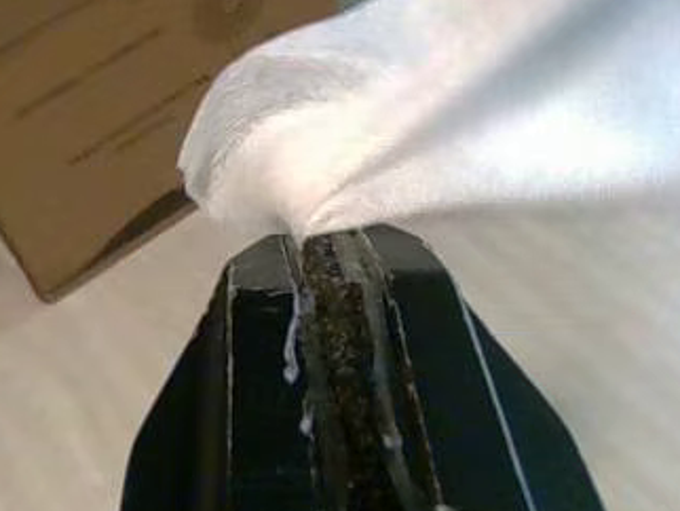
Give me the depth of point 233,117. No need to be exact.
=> The camera is 11 centimetres from point 233,117.
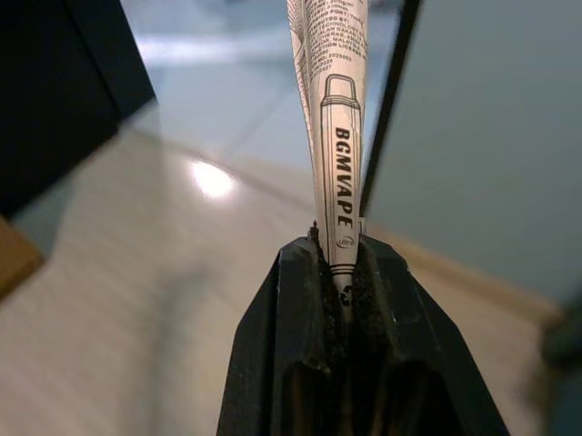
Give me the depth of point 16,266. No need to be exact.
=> The camera is 87 centimetres from point 16,266.
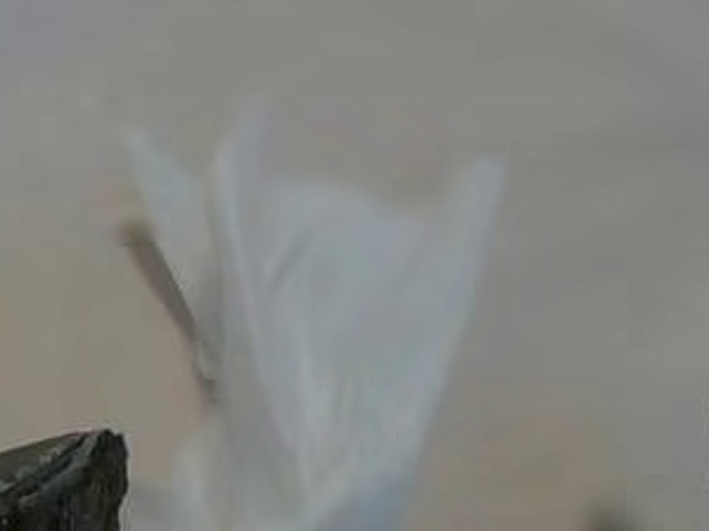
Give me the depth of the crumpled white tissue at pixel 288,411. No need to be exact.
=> The camera is 12 centimetres from the crumpled white tissue at pixel 288,411.
